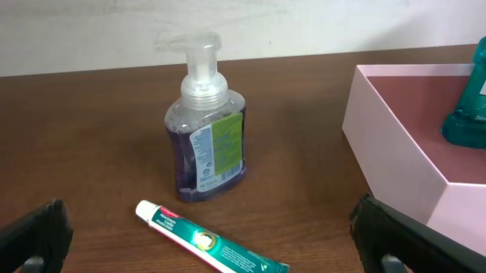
To place the soap pump bottle at pixel (206, 114) at the teal mouthwash bottle at pixel (473, 127), the robot would have to move it horizontally to the right in the image.
toward the shallow white-walled box at pixel (437, 178), the camera-relative depth direction for the teal mouthwash bottle at pixel (473, 127): closer
Vertical direction of the soap pump bottle at pixel (206, 114) from the toothpaste tube in the frame: up
